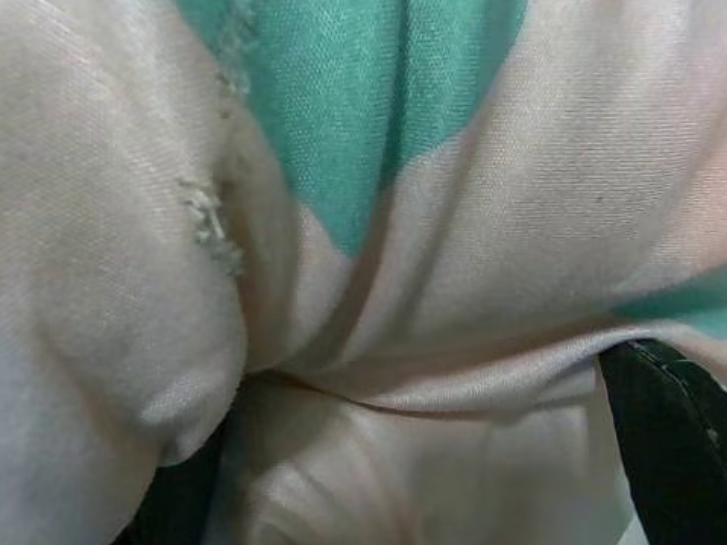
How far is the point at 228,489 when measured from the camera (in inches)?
3.94

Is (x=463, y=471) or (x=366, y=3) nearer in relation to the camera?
(x=366, y=3)

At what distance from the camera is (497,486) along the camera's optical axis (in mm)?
118

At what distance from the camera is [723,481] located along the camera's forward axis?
0.250 ft

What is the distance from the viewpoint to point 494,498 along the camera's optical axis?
0.389ft

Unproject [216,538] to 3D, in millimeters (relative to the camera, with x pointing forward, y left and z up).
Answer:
(98, 23, -41)

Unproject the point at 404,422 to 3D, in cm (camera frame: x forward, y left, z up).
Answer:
(11.0, -0.7, -2.6)

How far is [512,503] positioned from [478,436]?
0.65 inches

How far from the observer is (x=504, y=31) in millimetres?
69

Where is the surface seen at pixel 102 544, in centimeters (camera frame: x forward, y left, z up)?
(6.5, 2.7, -2.8)

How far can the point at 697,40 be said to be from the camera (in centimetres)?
8.1

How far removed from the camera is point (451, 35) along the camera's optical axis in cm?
6.5

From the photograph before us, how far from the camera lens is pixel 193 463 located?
0.085m

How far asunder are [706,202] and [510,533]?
7.2 cm

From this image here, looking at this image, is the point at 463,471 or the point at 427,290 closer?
the point at 427,290

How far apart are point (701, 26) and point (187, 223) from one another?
0.072 metres

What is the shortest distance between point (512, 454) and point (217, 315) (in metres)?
0.076

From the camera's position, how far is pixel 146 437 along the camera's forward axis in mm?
67

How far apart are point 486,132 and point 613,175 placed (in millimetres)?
21

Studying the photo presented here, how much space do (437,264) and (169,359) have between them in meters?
0.034

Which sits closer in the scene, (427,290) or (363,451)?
(427,290)

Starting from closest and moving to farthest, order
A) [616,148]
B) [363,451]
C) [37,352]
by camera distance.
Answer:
[37,352], [616,148], [363,451]

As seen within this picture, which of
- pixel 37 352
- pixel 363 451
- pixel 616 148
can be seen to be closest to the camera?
pixel 37 352
